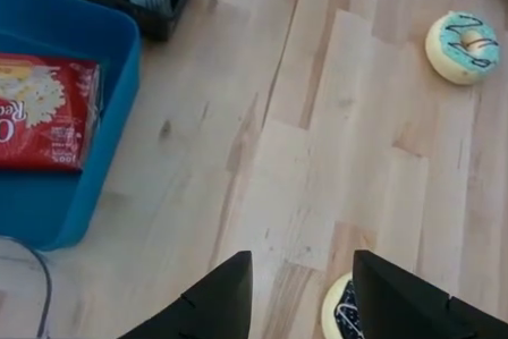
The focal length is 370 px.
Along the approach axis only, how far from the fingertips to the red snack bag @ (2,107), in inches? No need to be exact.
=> 7 in.
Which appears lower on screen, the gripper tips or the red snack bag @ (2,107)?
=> The gripper tips.
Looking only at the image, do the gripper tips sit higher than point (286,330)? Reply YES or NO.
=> YES.
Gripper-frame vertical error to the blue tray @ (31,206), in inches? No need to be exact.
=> Down 2 in.
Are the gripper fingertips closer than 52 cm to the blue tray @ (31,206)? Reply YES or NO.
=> YES.
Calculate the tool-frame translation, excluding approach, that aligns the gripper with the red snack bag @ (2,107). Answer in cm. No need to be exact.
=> Left 22 cm; up 3 cm.
